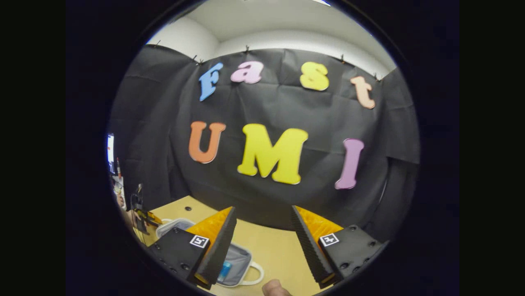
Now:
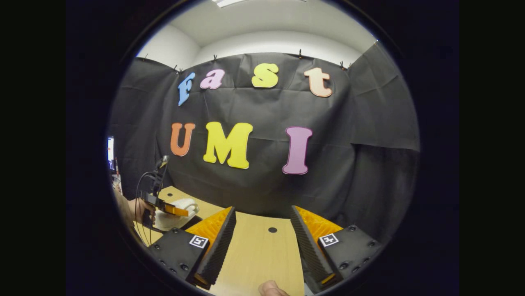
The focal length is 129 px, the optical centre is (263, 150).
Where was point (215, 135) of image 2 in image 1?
[256, 141]
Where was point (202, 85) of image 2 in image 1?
[233, 78]
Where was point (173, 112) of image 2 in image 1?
[192, 108]
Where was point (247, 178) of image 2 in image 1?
[295, 194]
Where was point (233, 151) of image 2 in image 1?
[282, 163]
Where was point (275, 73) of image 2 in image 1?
[325, 75]
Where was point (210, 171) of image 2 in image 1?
[246, 185]
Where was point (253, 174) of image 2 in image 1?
[303, 190]
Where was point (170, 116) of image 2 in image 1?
[188, 113]
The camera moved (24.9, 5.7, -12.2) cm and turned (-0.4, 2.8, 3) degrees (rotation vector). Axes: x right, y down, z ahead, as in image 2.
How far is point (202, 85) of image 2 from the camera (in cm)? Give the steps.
In image 1: (233, 78)
Lens distortion: too large to triangulate
Depth ≈ 89.9 cm
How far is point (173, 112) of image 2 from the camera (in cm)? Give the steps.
In image 1: (192, 108)
Lens distortion: too large to triangulate
Depth ≈ 98.6 cm
